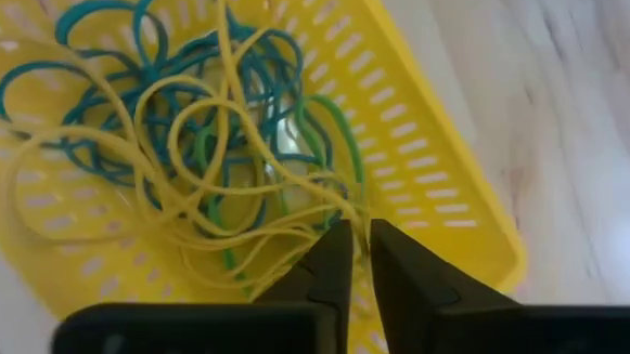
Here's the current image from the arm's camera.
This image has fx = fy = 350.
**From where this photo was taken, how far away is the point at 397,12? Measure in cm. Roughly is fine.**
Approximately 17 centimeters.

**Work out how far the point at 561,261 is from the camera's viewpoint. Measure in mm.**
The camera is 199 millimeters from the point at 561,261.

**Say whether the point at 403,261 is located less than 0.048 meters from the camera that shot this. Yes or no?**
No

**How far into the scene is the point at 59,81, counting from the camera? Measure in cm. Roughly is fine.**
The depth is 13 centimeters.

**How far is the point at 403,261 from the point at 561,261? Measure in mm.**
Roughly 177 millimeters in a straight line.

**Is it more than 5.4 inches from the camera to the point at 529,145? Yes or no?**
Yes

